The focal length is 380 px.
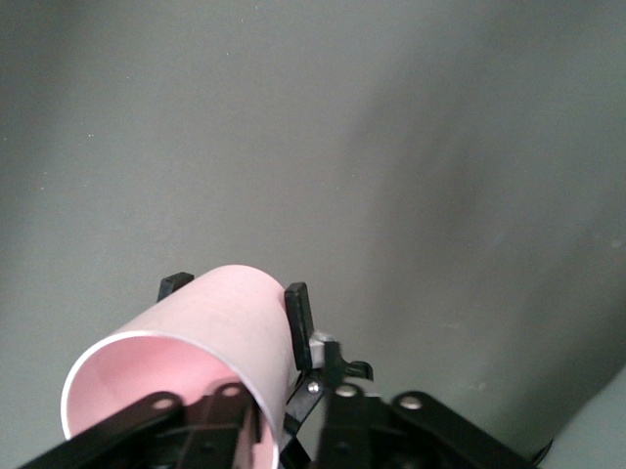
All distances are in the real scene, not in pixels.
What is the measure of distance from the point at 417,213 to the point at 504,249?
15.5cm

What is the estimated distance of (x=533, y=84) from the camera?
0.506 metres

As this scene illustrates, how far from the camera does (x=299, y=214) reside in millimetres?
547

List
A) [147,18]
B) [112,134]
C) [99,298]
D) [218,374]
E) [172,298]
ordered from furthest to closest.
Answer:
[99,298] > [112,134] > [147,18] > [218,374] > [172,298]

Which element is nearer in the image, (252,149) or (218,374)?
(218,374)

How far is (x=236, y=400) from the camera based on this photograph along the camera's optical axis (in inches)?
4.52

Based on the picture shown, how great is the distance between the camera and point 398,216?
0.556 metres

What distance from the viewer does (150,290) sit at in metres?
0.571

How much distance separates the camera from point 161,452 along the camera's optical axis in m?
0.106

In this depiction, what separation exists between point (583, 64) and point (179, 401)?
0.623 meters

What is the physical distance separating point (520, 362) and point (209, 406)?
2.275ft

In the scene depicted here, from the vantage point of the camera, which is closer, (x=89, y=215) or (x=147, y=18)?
(x=147, y=18)

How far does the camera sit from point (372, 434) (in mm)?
105

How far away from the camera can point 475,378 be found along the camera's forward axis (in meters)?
0.663

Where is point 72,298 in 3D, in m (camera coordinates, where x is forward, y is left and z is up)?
(0.568, 0.367, -0.095)

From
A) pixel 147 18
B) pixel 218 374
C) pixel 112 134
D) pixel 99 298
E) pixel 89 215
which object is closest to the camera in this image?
pixel 218 374

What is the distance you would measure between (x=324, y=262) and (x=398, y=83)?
271 mm

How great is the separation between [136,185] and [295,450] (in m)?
0.397

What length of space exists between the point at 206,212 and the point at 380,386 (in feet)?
1.357

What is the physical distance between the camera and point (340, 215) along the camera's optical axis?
0.551 metres

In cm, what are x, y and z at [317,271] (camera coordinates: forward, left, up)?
(57.7, -0.3, -5.4)

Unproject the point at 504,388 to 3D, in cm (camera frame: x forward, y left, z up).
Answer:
(67.5, -33.9, -27.5)
